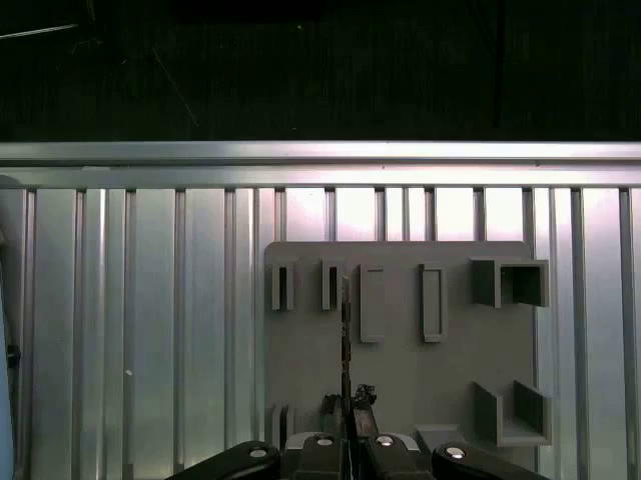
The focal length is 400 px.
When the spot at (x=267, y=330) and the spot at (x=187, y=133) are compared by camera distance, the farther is the spot at (x=187, y=133).
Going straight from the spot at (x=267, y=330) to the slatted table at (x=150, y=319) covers 0.087 metres.
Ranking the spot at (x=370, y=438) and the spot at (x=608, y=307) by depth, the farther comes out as the spot at (x=608, y=307).
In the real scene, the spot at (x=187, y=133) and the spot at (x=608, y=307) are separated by 0.905 metres, point to point.
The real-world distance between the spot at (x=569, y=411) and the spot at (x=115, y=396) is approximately 0.318 metres.
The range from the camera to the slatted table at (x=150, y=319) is 0.294 metres.
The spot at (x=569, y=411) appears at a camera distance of 0.260 metres.
